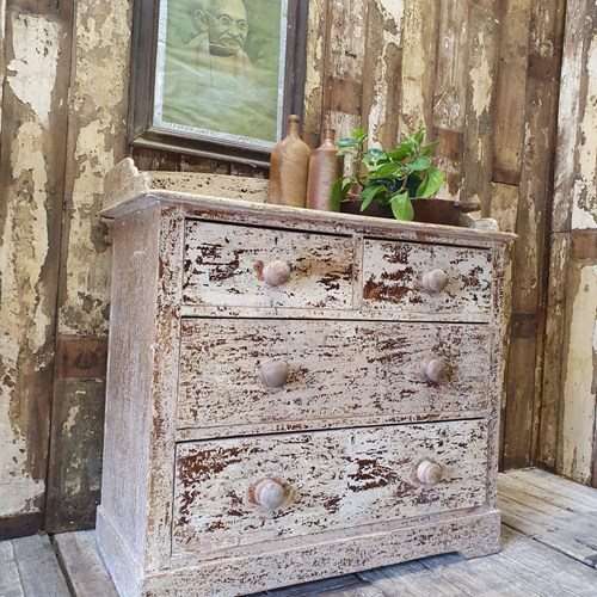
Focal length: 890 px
Prompt: Does the stoneware bottle at pixel column 289, row 167 have a width larger than 0.2ft? Return a boolean.
Response: true

Prompt: Check the length of the plant pot at pixel column 420, row 210. Answer in feet. Tell me briefly.
Response: The physical length of the plant pot at pixel column 420, row 210 comes to roughly 1.2ft.

Prompt: Estimate the actual length of the stoneware bottle at pixel column 289, row 167. Answer in feet. Tell me briefly.
Response: Physically, the stoneware bottle at pixel column 289, row 167 is about 0.8ft in length.

Prompt: what depth is the plant pot at pixel column 420, row 210 at
Answer in feet. Tell me briefly.
Response: The z-distance from the camera to the plant pot at pixel column 420, row 210 is 7.6ft.

Prompt: Can you tell how far the stoneware bottle at pixel column 289, row 167 is from the camera? Answer in feet. Tell me briefly.
Response: The depth of the stoneware bottle at pixel column 289, row 167 is 7.7ft.

